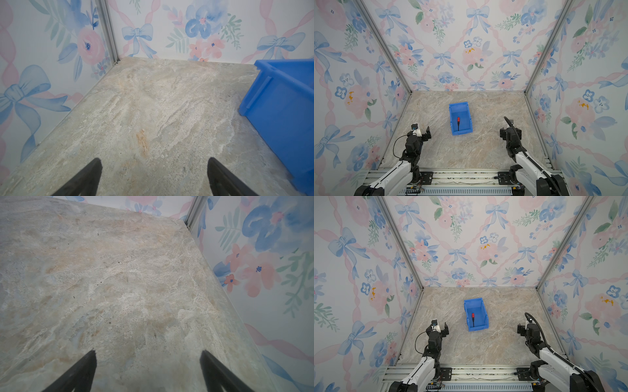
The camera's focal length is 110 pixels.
### Please say distance from gripper finger tip until the blue bin near x=282, y=108.
Approximately 23.5 centimetres

